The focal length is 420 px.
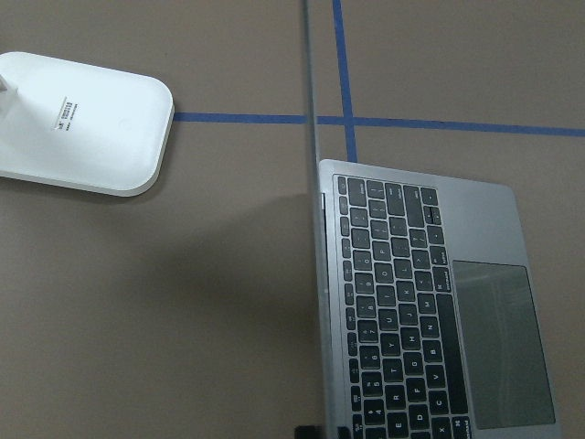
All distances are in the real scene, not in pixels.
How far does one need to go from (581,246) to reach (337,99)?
0.950 ft

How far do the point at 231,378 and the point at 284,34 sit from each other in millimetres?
356

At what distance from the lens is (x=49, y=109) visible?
38.2 centimetres

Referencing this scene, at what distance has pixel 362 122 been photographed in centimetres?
44.1

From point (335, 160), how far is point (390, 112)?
8.7 cm

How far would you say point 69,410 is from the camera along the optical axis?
0.317 metres

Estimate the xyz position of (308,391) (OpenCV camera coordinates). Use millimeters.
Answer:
(13, 139, 345)

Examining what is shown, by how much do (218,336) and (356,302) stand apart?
119mm

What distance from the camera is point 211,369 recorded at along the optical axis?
0.341 meters

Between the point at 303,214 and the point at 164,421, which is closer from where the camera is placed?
the point at 164,421

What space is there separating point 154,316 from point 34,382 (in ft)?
0.322

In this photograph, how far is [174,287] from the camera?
358 millimetres

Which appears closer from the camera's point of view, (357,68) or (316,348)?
(316,348)

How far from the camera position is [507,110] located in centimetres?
47.3

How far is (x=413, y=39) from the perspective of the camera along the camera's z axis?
488mm

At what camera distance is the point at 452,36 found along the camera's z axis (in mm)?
499

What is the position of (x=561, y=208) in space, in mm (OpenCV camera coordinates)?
(279, -14, 439)

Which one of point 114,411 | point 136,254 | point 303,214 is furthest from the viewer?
point 303,214

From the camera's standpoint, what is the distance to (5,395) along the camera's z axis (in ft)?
1.033

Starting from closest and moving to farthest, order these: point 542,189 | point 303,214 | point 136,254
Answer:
point 136,254 < point 303,214 < point 542,189

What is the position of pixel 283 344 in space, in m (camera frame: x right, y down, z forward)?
(-0.007, 0.103, 0.355)

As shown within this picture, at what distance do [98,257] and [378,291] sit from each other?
241 mm
